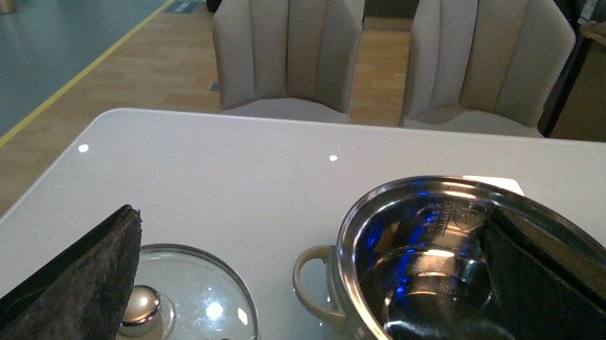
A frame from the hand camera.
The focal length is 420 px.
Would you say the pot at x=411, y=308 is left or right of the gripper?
right
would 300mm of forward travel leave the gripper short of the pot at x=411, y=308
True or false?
false
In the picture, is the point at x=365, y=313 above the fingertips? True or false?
false
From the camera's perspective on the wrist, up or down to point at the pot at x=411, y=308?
down
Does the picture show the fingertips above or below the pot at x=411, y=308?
above
